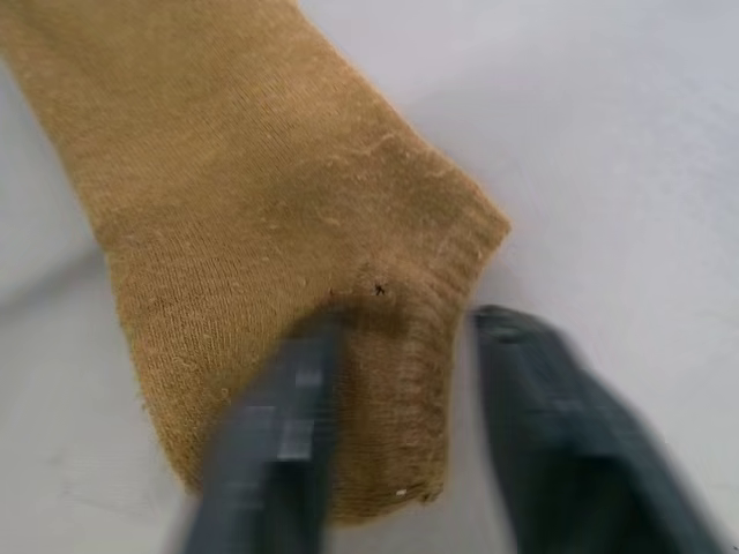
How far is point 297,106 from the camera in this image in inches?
4.36

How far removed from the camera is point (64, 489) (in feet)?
0.331

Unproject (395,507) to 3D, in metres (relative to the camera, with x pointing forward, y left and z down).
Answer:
(0.087, -0.006, 0.044)

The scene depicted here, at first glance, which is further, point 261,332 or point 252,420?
point 261,332

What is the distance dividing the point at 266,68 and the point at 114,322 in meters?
0.076

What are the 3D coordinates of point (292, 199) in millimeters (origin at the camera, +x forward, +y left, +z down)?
(105, 16, -18)

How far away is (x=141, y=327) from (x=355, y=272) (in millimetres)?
47

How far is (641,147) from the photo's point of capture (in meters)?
0.126

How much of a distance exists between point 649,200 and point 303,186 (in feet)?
0.299

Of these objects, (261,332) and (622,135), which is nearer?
(261,332)

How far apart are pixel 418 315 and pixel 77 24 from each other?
11.7 cm

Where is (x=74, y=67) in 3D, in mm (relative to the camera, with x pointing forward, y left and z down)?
(116, 74, -55)

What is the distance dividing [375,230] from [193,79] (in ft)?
0.208

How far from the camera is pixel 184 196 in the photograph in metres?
0.107

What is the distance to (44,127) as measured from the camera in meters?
0.115

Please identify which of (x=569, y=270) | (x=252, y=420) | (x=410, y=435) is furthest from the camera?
(x=569, y=270)

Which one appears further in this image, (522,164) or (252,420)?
(522,164)

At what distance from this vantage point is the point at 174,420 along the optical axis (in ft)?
0.300

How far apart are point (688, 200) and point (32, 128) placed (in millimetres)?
183

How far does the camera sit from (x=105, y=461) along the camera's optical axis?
0.341ft

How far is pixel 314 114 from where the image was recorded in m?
0.110

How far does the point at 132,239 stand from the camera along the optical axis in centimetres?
10.3

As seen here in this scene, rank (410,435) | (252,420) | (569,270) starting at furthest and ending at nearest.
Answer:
(569,270) > (410,435) > (252,420)
